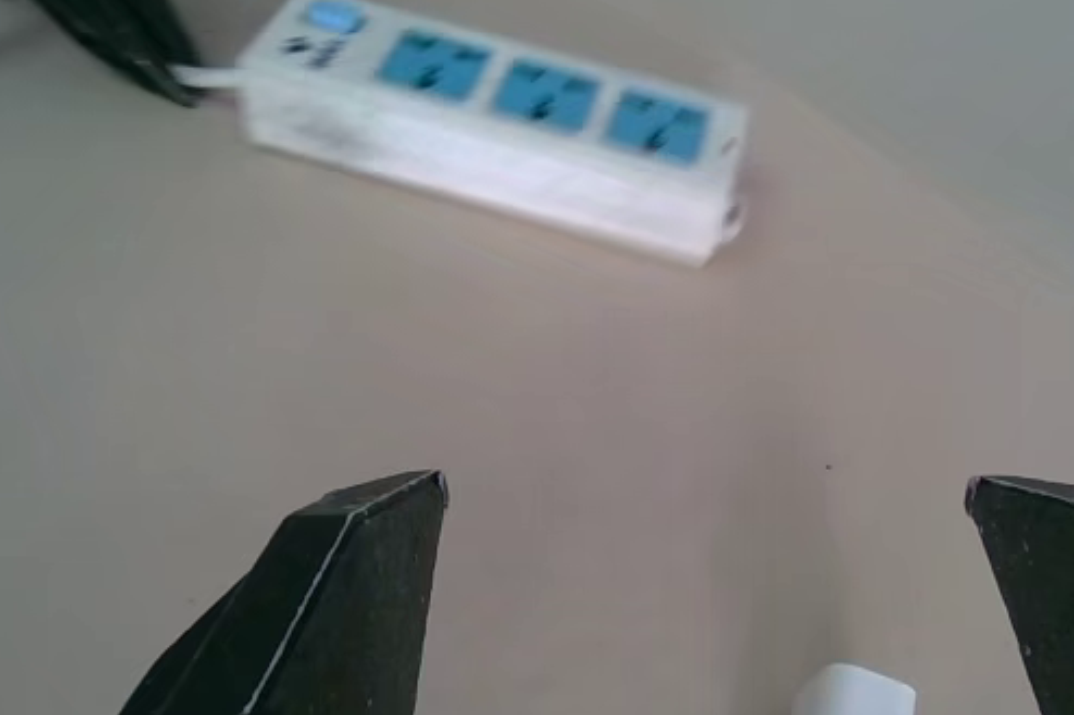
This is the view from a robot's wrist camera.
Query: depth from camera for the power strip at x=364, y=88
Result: About 0.294m.
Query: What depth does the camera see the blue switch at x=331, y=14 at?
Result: About 0.312m.
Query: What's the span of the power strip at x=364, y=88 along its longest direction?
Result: About 0.176m.
